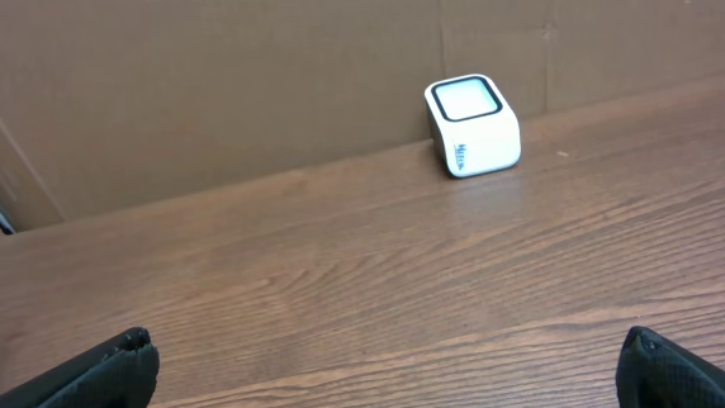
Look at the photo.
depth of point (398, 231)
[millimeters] Its depth is about 433 millimeters.
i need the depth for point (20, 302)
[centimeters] 45.8 centimeters.
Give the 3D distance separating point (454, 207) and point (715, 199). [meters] Roughly 0.237 meters.
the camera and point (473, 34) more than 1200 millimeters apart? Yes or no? No.
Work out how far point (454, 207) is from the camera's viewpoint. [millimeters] Looks like 452 millimeters.
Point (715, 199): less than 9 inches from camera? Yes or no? No.
